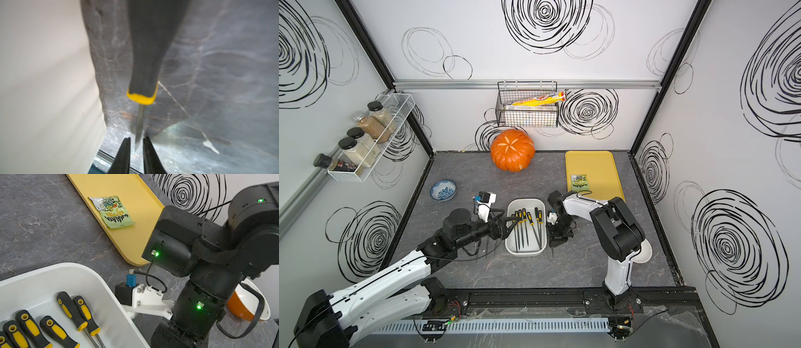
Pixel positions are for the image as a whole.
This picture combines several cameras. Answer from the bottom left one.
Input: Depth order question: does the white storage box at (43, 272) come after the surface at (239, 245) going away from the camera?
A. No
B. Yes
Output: B. Yes
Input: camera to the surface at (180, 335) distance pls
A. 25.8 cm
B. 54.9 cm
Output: A. 25.8 cm
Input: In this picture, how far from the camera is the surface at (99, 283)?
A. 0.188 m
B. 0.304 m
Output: B. 0.304 m
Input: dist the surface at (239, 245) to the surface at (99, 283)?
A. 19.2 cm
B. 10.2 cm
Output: A. 19.2 cm
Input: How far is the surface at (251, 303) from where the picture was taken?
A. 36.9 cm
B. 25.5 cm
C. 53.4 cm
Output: C. 53.4 cm
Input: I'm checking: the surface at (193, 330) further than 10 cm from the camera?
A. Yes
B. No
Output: A. Yes
